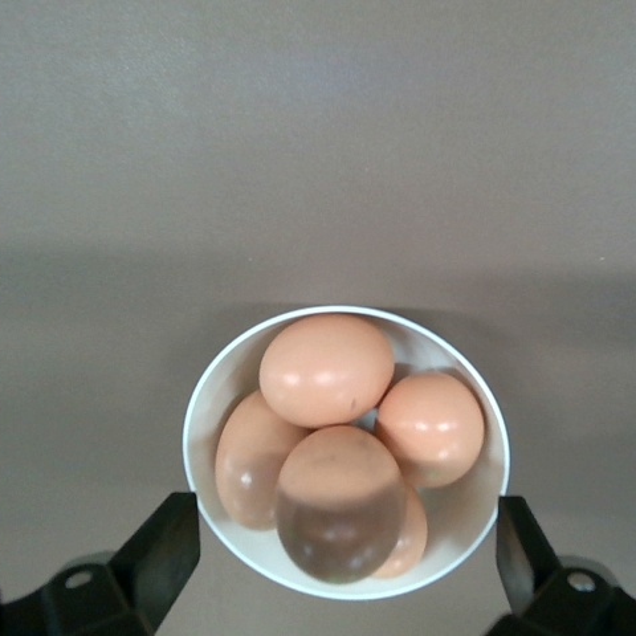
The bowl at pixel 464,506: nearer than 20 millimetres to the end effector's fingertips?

no

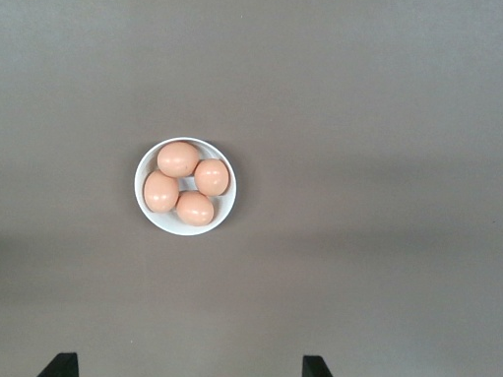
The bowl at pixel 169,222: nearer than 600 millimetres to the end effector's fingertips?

yes

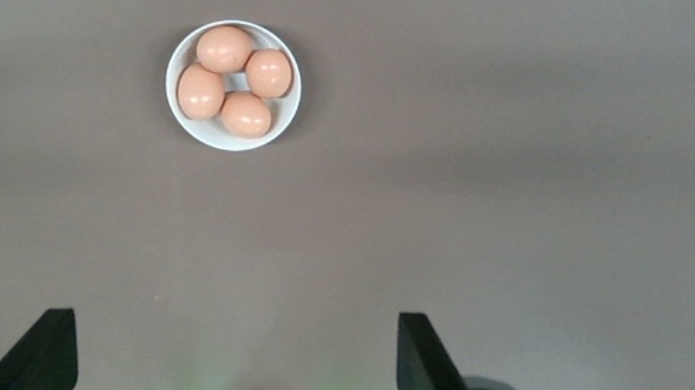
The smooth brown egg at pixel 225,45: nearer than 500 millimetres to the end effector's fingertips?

yes

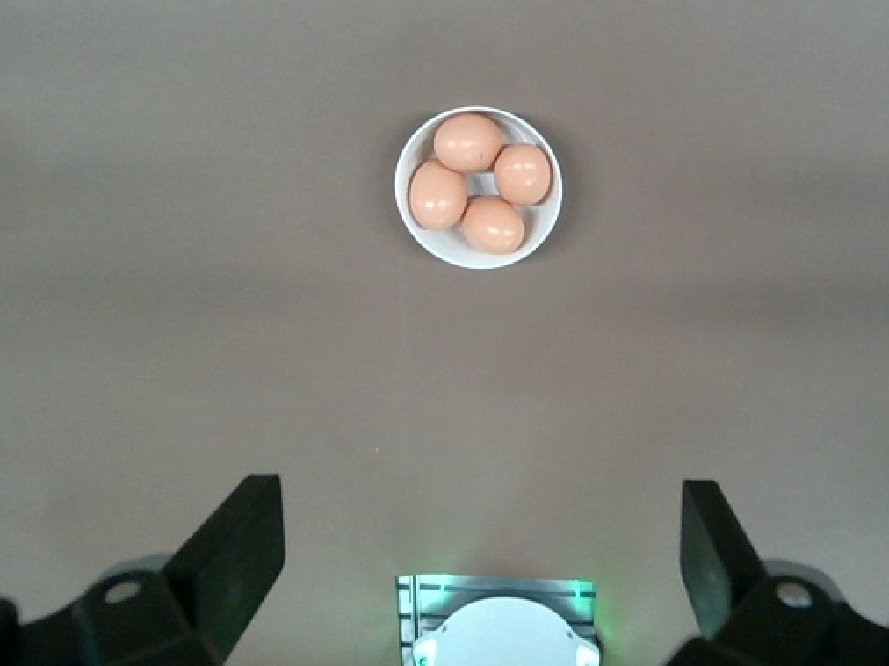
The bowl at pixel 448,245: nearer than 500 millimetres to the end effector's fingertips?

yes

